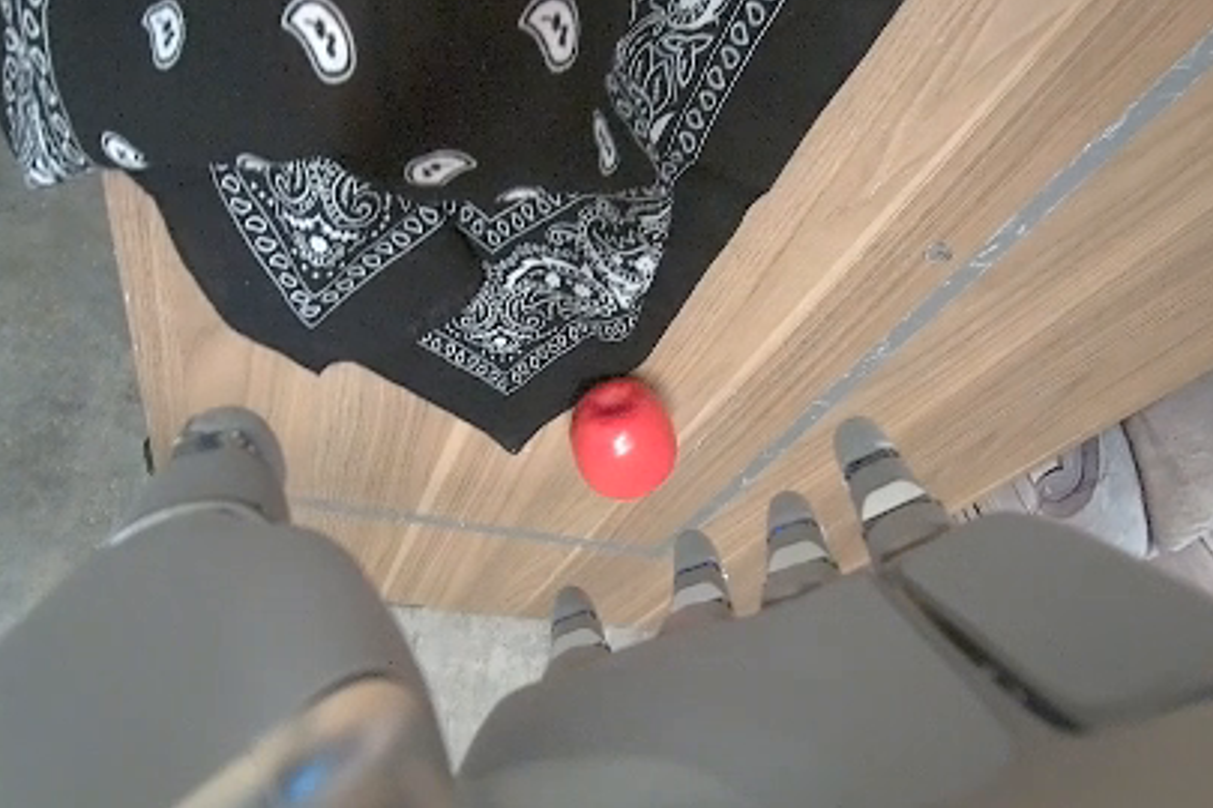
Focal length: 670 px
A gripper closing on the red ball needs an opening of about 7.3 cm.
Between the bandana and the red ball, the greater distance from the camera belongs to the red ball.
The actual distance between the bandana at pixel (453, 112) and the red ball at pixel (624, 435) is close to 27.6 cm.
